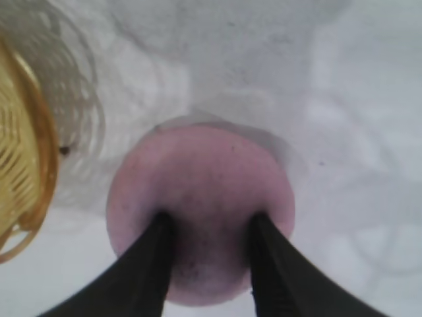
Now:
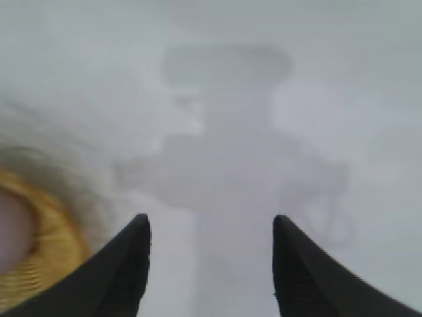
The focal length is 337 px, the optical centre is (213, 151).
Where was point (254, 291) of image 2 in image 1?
[361, 181]
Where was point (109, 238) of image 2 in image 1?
[89, 99]
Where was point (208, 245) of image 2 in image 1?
[274, 101]
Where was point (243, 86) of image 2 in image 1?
out of view
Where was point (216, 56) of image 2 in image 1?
out of view
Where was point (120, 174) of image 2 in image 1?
out of view
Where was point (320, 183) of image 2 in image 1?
out of view
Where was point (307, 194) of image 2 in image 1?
out of view
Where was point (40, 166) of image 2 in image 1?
out of view
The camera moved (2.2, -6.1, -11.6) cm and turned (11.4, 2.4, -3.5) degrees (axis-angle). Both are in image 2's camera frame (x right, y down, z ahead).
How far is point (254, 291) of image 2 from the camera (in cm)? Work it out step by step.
In image 1: (361, 181)
Lens distortion: small
Corrected for the turn = (361, 181) rotated by (-11.4, -2.4, 3.5) degrees = (346, 258)
Parallax in x = 346 − 254 = 92 px
Pixels from centre = 346 − 213 = 133 px
Depth = (focal length × move right − pixels from centre × move ahead) / parallax = (337 × 2.2 − 133 × (-11.6)) / 92 = (741.4 − (-1542.8)) / 92 = 2284.2 / 92 = 24.8 cm
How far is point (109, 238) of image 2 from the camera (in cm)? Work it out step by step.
In image 1: (89, 99)
Lens distortion: small
Corrected for the turn = (89, 99) rotated by (-11.4, -2.4, 3.5) degrees = (76, 158)
Parallax in y = 158 − 238 = -80 px
Pixels from centre = 158 − 151 = 7 px
Depth = (focal length × move down − pixels from centre × move ahead) / parallax = (337 × (-6.1) − 7 × (-11.6)) / (-80) = (-2055.7 − (-81.2)) / (-80) = -1974.5 / (-80) = 24.7 cm
